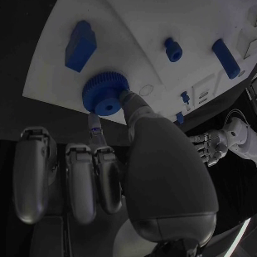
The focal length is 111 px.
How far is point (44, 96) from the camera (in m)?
0.11
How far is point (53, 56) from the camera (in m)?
0.08
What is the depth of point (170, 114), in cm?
29.3
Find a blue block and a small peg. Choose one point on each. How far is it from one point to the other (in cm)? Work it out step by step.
Blue block: pixel (80, 46), depth ≈ 5.6 cm
Small peg: pixel (172, 49), depth ≈ 7.6 cm
Difference across the image ≈ 6.7 cm
Depth difference = 7.6 - 5.6 = 2.0 cm
Total distance = sqrt(difference across the image^2 + depth difference^2) = sqrt(6.7^2 + 2.0^2) = 7.0 cm
